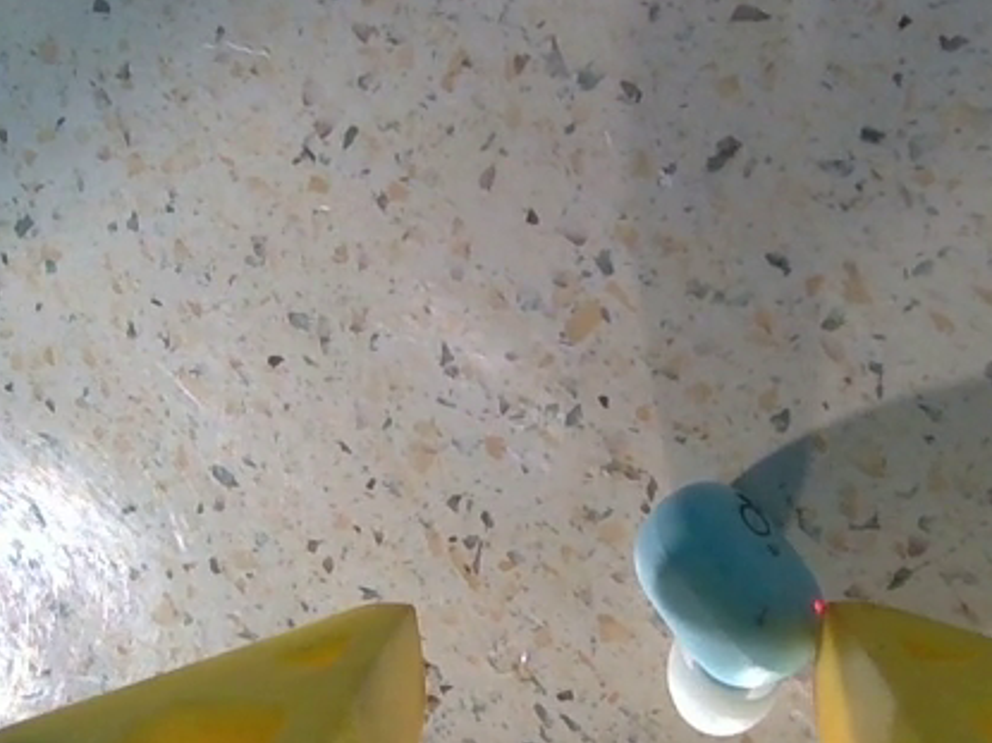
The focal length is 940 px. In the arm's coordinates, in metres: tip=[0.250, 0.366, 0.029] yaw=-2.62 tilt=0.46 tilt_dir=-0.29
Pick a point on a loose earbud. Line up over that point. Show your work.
Loose earbud: pixel (730, 586)
Where the gripper would land: (639, 619)
Offset right in the picture ≈ 0.010 m
Offset up in the picture ≈ 0.005 m
Picture right, in the arm's axes = (cos(yaw), sin(yaw)) = (cos(-2.62), sin(-2.62)) = (-0.867, -0.498)
Picture up, in the arm's axes = (-sin(yaw), cos(yaw)) = (0.498, -0.867)
Move = offset right × picture right + offset up × picture up = 0.010 × (-0.867, -0.498) + 0.005 × (0.498, -0.867) = (-0.006, -0.009) m
New position = tip + move = (0.250, 0.366) + (-0.006, -0.009) = (0.244, 0.357) m
Length of the move = √((-0.006)² + (-0.009)²) = 0.011 m
Lined up before moving (within 0.02 m)? 0.011 < 0.02, so yes
